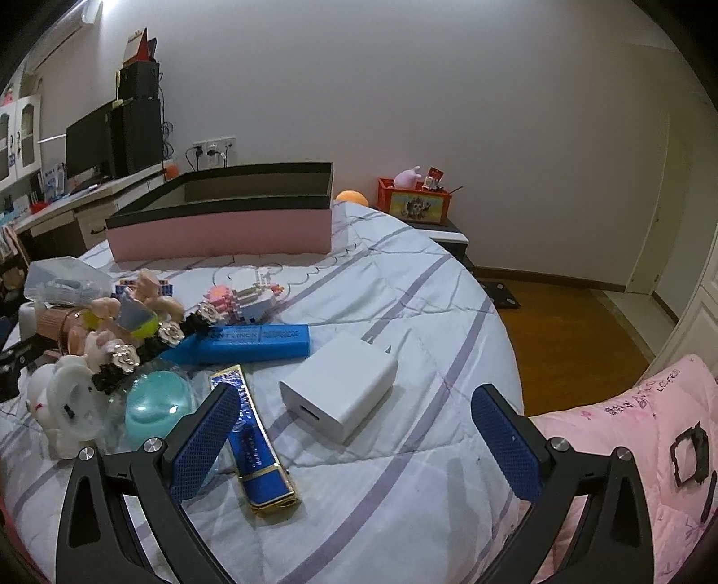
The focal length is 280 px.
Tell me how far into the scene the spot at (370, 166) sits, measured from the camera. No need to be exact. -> Around 124 centimetres.
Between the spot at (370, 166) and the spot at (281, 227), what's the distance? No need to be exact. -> Around 119 centimetres.
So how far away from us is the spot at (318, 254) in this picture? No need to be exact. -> 26 centimetres.
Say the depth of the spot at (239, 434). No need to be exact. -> Somewhere near 11 centimetres.
